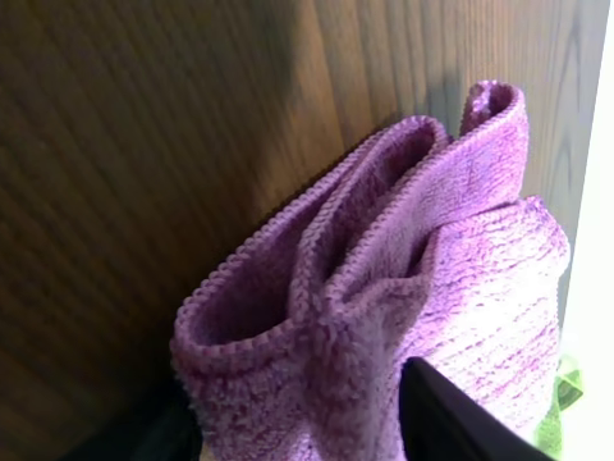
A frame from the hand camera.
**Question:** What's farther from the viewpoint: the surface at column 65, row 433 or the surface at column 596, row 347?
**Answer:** The surface at column 596, row 347

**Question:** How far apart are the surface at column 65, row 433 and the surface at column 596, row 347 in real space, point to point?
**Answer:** Approximately 78.4 cm

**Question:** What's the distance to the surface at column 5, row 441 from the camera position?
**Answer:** Approximately 6.8 cm

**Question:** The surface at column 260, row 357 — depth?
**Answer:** Approximately 7.5 cm

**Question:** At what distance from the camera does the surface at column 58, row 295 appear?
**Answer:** Approximately 6.9 cm

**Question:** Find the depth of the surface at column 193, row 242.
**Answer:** Approximately 8.7 cm

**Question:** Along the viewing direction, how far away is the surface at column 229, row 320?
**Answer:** Approximately 8.7 cm

